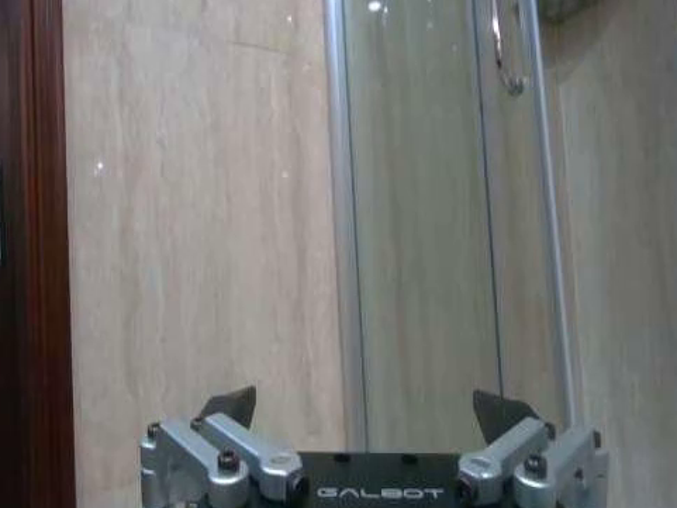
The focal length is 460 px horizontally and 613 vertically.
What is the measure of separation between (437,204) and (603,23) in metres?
0.925

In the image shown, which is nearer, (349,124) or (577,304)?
(349,124)

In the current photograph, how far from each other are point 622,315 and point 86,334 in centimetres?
130.2

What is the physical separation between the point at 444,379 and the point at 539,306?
0.189m

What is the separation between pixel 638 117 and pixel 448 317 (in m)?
0.879

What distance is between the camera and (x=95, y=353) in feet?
2.365

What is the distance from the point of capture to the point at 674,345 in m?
1.146

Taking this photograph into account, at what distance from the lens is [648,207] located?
1.201 m

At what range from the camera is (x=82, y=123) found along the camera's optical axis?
0.736m

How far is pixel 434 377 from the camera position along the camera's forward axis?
75.5cm

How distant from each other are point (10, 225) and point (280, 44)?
536 millimetres

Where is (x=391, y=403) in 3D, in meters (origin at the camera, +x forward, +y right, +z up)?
(0.852, 0.099, -0.209)

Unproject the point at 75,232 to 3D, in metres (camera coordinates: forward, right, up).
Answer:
(0.720, -0.416, 0.025)

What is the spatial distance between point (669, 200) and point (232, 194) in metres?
1.090

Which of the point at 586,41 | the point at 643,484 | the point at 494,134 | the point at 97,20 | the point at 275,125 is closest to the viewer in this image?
the point at 494,134

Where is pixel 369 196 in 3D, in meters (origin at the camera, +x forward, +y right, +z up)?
(0.915, 0.061, 0.086)

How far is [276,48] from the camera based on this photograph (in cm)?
91.4

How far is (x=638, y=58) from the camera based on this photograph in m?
1.221

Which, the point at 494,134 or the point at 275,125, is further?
the point at 275,125

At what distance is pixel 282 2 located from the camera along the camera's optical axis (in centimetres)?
92.7

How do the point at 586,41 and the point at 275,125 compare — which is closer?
the point at 275,125

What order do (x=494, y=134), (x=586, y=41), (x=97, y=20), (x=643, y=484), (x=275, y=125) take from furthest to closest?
(x=586, y=41)
(x=643, y=484)
(x=275, y=125)
(x=97, y=20)
(x=494, y=134)

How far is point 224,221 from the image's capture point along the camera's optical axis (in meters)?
0.837
